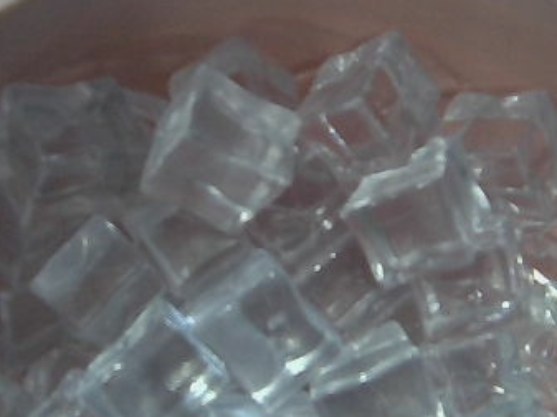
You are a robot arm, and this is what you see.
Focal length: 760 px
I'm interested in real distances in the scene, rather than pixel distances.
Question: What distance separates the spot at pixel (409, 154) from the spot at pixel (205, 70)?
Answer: 4.8 cm.

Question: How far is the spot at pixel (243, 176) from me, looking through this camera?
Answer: 15.3 cm.

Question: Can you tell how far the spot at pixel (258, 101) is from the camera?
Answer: 15.2 cm.

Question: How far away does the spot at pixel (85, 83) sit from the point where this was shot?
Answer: 14.7 cm.

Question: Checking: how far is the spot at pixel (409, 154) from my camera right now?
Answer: 16.4 cm.

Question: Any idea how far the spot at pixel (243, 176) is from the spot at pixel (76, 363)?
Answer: 5.7 cm.

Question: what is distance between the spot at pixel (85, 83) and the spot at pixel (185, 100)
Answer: 2.0 cm.

